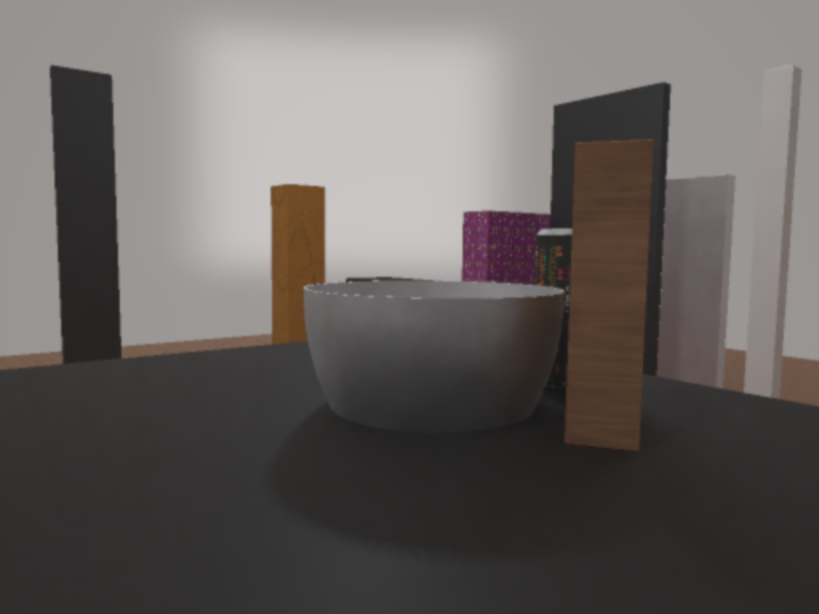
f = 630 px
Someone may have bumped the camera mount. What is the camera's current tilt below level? 6 degrees
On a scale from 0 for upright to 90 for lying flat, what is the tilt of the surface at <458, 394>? 17 degrees
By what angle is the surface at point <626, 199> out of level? 90 degrees
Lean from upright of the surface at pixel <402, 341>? 6 degrees
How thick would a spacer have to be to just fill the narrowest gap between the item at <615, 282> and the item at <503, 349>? 0.010 m
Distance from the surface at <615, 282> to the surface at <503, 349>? 0.078 m
